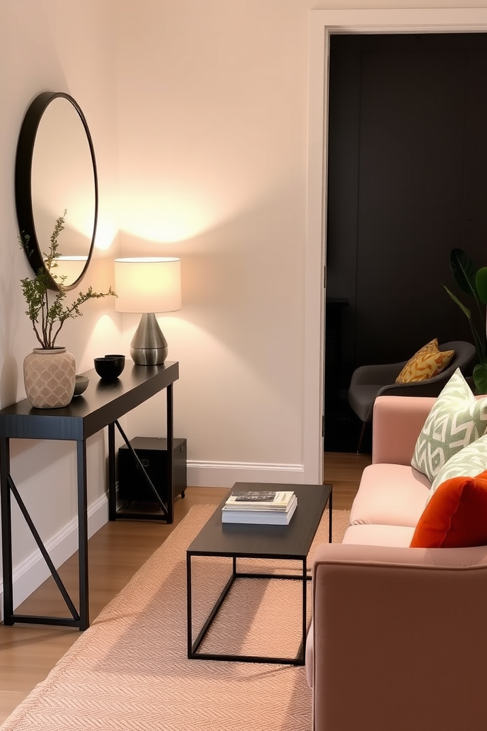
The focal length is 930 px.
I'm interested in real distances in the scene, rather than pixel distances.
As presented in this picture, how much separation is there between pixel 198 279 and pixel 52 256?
142cm

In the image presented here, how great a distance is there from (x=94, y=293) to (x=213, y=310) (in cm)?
86

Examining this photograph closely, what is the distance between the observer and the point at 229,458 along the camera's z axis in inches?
191

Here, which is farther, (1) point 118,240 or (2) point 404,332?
(2) point 404,332

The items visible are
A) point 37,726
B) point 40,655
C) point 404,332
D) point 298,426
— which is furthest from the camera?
point 404,332

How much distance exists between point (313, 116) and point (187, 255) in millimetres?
946

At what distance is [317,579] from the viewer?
2.01 meters

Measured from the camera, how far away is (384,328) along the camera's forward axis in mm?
6292

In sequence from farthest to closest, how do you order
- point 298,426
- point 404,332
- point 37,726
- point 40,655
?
point 404,332
point 298,426
point 40,655
point 37,726

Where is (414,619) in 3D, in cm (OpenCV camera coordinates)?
(37, 54, 197)

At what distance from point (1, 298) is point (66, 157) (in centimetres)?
85

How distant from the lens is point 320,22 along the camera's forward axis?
4.45 m

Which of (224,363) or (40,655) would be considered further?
(224,363)

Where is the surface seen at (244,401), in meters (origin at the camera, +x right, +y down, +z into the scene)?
(0.01, 0.19, 4.80)

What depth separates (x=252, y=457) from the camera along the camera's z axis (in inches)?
190

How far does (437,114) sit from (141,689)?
176 inches

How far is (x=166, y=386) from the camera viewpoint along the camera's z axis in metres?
4.40

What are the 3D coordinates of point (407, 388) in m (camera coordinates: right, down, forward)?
(0.85, 0.12, 4.79)

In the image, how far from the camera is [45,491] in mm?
3714

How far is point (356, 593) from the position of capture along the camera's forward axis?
199 cm

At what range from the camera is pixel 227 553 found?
279 centimetres

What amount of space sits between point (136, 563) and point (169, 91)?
2.34 metres

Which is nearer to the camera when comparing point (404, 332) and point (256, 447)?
point (256, 447)
